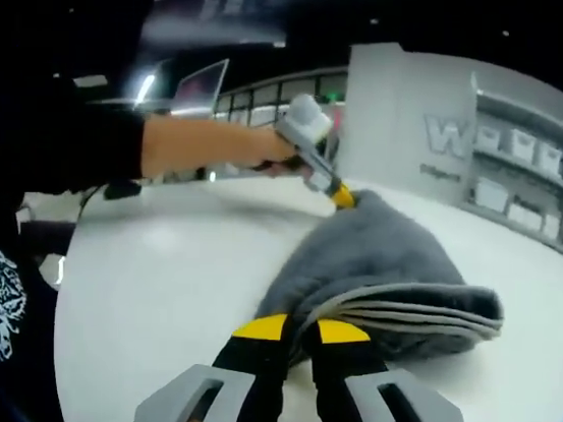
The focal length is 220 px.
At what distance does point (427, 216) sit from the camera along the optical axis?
0.531m

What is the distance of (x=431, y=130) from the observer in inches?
79.67

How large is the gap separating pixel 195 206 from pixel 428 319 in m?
0.385

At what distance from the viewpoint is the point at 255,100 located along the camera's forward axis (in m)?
4.851

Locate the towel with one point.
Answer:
[383, 250]

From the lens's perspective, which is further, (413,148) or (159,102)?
(159,102)

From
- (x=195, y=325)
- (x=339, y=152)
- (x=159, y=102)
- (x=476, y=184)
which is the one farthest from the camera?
(x=159, y=102)

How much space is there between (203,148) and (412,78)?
2.947m

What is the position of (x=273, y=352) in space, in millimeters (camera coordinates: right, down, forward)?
(-4, 55, 71)

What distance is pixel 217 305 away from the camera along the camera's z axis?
6.03 inches

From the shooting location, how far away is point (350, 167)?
2733 mm

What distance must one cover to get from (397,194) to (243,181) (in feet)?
2.149

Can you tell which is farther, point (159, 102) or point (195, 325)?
point (159, 102)

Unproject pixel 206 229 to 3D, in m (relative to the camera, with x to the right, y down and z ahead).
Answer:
(-0.107, 0.025, 0.292)

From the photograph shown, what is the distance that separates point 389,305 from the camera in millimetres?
98

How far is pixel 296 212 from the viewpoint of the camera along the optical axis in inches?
16.33

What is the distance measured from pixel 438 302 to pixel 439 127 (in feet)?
9.111

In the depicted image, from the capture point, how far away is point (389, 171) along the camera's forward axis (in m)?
2.497
